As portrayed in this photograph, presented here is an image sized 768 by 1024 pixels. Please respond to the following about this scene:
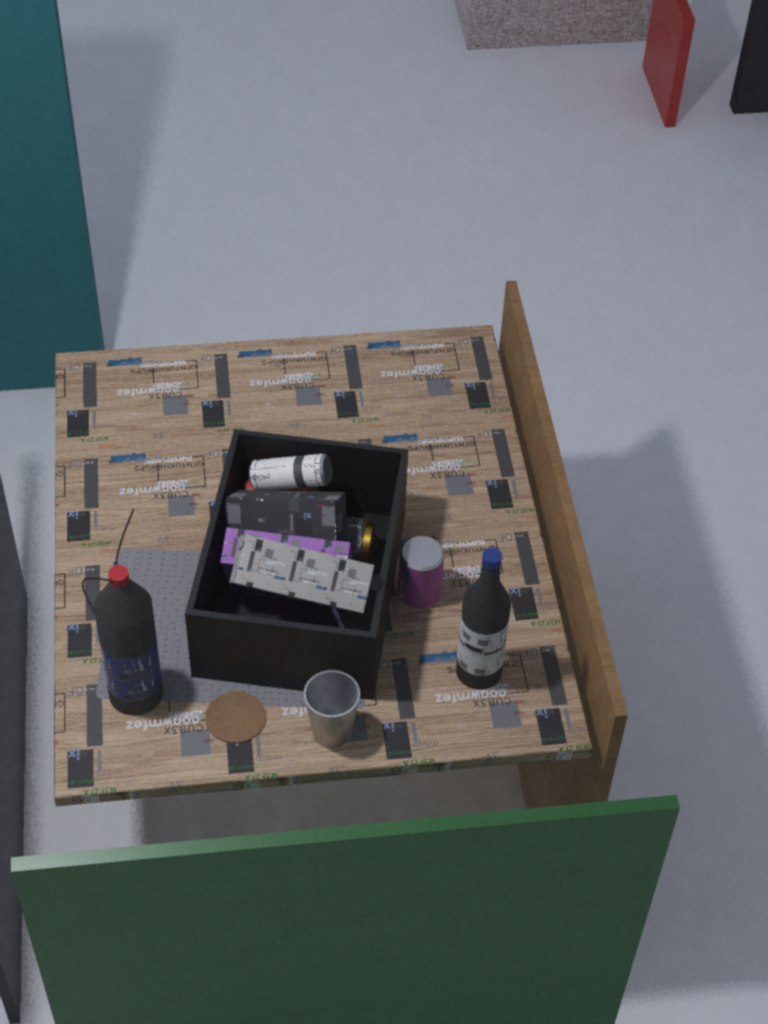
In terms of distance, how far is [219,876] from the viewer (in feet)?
7.274

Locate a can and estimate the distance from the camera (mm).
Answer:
(290, 472), 2841 mm

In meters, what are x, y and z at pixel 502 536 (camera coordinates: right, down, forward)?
(0.208, 0.043, 2.976)

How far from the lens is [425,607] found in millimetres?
2863

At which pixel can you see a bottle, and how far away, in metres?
(484, 626), 2.633 metres

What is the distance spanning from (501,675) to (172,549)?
2.016 feet

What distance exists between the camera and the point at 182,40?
5232 millimetres

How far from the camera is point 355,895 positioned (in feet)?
7.552

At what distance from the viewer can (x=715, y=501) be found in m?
4.054

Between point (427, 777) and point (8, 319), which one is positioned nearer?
point (427, 777)

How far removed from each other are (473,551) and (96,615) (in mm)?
717

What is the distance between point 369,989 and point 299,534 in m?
0.734

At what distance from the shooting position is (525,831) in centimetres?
222.5

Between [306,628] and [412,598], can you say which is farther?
[412,598]

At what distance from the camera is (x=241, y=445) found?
290.8 cm

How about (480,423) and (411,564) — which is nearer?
(411,564)

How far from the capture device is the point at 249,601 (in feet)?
9.399

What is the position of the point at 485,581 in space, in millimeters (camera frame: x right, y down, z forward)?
(155, 106, 2587)

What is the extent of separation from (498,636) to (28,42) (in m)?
1.692
